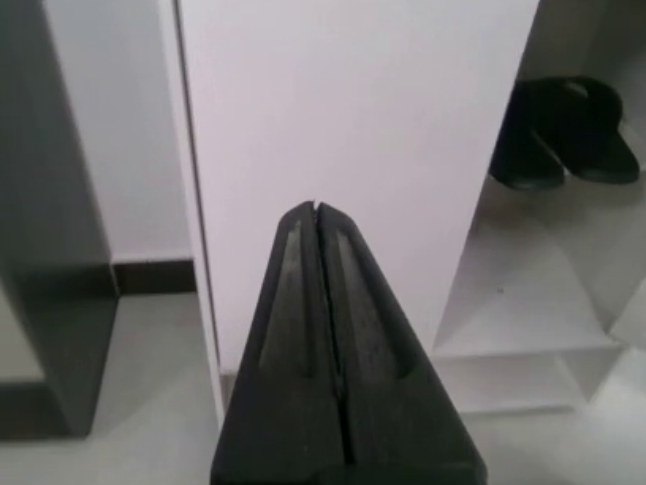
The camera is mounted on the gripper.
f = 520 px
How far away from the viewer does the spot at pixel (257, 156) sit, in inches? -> Approx. 14.3in
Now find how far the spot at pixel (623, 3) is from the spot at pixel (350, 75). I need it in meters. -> Approx. 0.395m
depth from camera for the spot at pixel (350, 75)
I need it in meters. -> Approx. 0.337m
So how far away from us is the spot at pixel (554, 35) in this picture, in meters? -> Approx. 0.599m
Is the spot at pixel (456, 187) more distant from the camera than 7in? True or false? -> True
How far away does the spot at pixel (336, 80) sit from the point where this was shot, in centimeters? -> Approx. 33.7cm
